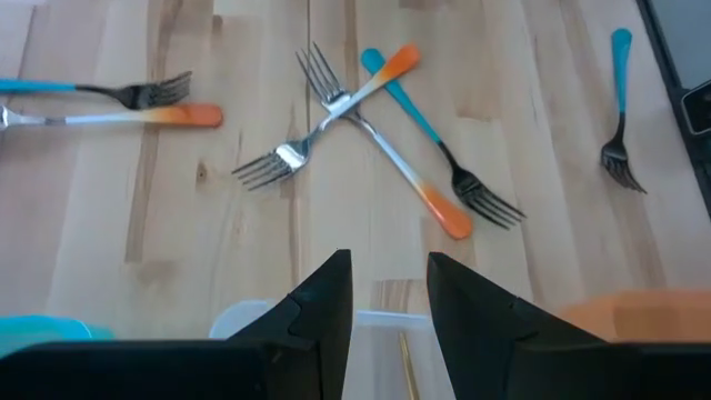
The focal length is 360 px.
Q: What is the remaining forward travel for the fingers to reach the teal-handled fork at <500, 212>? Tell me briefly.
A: 18.4 cm or so.
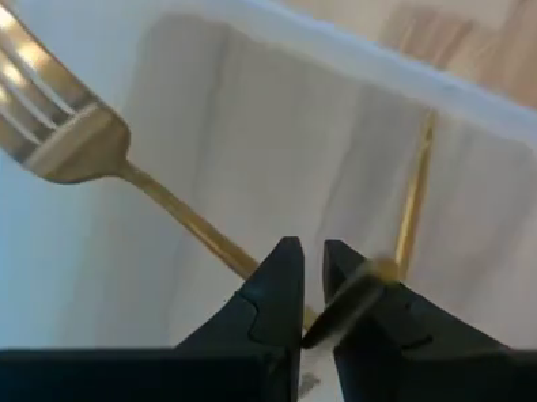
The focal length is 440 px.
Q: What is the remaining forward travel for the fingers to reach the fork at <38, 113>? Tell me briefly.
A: 0.9 cm or so.
